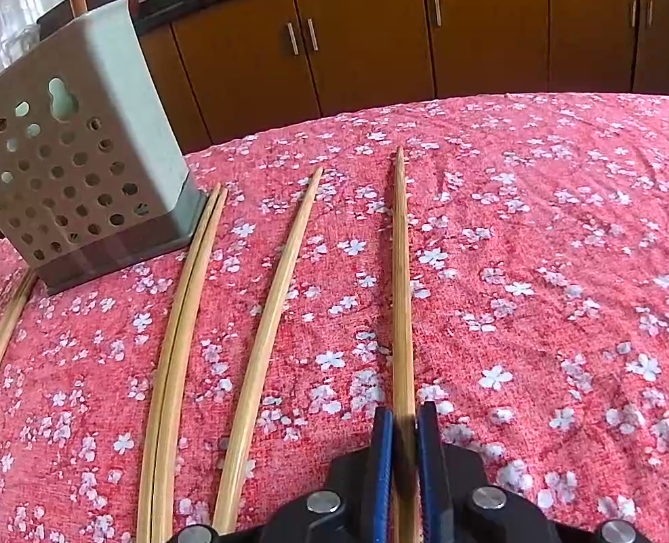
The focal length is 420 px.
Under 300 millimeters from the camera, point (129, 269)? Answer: Yes
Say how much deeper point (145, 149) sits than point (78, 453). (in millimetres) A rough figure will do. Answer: The gap is 52 millimeters.
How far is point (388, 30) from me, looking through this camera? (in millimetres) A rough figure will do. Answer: The camera is 1134 millimeters from point (388, 30).
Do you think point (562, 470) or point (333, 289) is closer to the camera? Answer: It looks like point (562, 470) is nearer.
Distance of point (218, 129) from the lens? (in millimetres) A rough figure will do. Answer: About 1322 millimeters.
